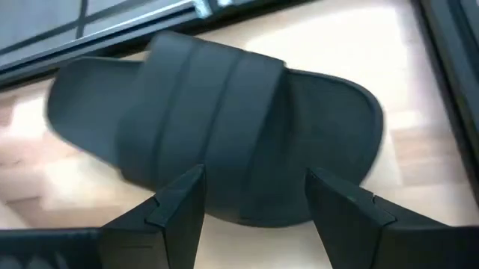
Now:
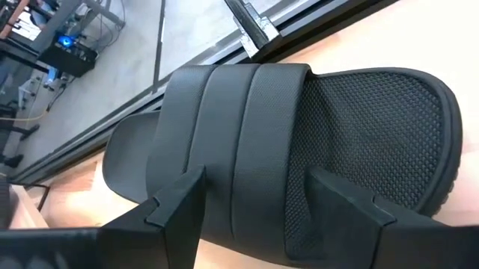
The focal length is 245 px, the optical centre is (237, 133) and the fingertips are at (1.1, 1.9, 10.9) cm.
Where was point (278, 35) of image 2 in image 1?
[232, 4]
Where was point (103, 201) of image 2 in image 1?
[26, 138]
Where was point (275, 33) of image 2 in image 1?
[228, 2]
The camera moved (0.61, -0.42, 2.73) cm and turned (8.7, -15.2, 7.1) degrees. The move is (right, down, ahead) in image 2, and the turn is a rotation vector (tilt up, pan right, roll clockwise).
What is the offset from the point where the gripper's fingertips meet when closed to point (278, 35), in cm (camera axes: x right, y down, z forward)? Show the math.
Same point in image 1: (232, 4)
Lens distortion: small
With the camera's turn undone = (232, 4) rotated by (-8.7, 15.2, -7.1) degrees = (283, 44)
Disparity in y = 44 − 35 = 9 px, too small to triangulate
Depth ≈ 16.3 cm
Right of the camera = (x − centre x) × depth ÷ focal length = (278 − 237) × 16.3 ÷ 245 = 2.7 cm
Down from the camera = (y − centre y) × depth ÷ focal length = (35 − 133) × 16.3 ÷ 245 = -6.5 cm
Offset = (right, down, depth) − fingertips = (2.7, -6.5, 16.3) − (1.1, 1.9, 10.9) = (1.6, -8.4, 5.4) cm
Would the fingertips close on that exact spot? no
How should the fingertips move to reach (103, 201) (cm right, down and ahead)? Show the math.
Same point in image 1: (26, 138)
Lens distortion: small, but the shift is too small to rely on once the turn is undone
Depth ≈ 26.8 cm
Right of the camera ≈ -14.8 cm
Down from the camera ≈ 7.6 cm
Offset = (right, down, depth) − fingertips = (-14.8, 7.6, 26.8) − (1.1, 1.9, 10.9) = (-15.9, 5.7, 15.9) cm
Would the fingertips close on that exact spot? no
